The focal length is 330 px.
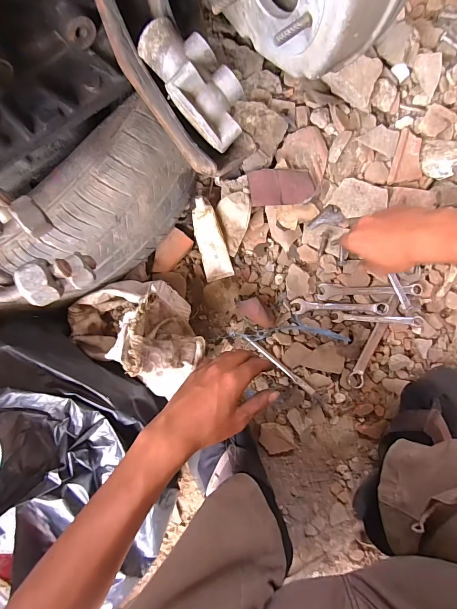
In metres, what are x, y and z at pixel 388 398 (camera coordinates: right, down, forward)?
(0.254, 0.150, 0.525)

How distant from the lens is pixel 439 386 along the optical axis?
1.629ft

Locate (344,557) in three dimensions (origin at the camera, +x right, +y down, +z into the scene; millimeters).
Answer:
(182, 399, 520)

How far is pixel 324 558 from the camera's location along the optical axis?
52.2 cm

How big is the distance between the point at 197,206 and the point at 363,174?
10.77 inches

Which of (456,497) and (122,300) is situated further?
(122,300)

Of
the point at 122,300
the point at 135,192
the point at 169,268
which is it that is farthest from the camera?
the point at 169,268

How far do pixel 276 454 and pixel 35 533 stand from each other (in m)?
0.334

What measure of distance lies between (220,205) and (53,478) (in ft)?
1.403

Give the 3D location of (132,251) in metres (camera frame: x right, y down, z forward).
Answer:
(-0.132, -0.073, 0.455)

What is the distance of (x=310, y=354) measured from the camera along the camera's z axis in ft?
1.708

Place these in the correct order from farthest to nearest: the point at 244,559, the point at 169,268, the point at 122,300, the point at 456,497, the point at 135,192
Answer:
the point at 169,268 > the point at 122,300 > the point at 135,192 > the point at 244,559 > the point at 456,497

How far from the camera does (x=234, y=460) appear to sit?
0.479 m

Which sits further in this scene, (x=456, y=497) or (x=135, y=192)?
(x=135, y=192)

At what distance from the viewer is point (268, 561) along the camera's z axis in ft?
1.276

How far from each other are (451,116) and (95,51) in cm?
50.7

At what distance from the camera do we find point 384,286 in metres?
0.514

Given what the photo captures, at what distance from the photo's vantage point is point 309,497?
1.729 ft

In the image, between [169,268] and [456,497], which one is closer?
[456,497]

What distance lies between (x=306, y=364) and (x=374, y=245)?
22.2 centimetres

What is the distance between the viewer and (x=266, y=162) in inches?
20.55

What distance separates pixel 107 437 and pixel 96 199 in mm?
290

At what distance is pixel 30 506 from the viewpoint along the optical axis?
0.386m
